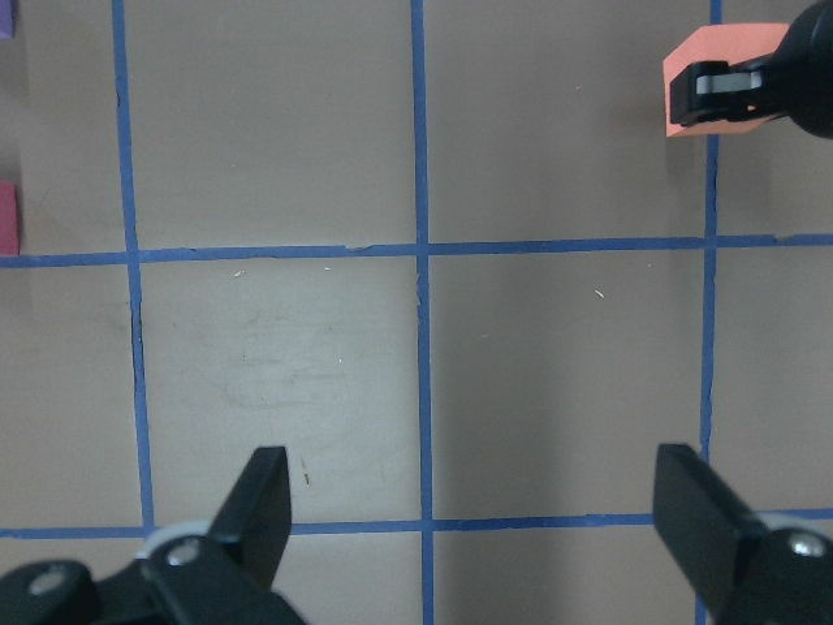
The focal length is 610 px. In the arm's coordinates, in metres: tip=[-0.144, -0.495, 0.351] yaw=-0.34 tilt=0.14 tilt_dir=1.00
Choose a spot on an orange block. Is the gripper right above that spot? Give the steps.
Orange block: at (733, 44)
Where the gripper would land: (437, 327)
Gap right in the image ≈ 0.171 m
Gap up in the image ≈ 0.177 m
Image right, in the arm's axes = (cos(yaw), sin(yaw)) = (cos(-0.34), sin(-0.34)) = (0.943, -0.333)
Image up, in the arm's axes = (-sin(yaw), cos(yaw)) = (0.333, 0.943)
Move = gap right × image right + gap up × image up = 0.171 × (0.943, -0.333) + 0.177 × (0.333, 0.943) = (0.220, 0.110) m
New position = tip + move = (-0.144, -0.495) + (0.220, 0.110) = (0.076, -0.385) m
Length of the move = √(0.220² + 0.110²) = 0.246 m
Lined up (within 0.02 m)? 0.246 ≥ 0.02, so no
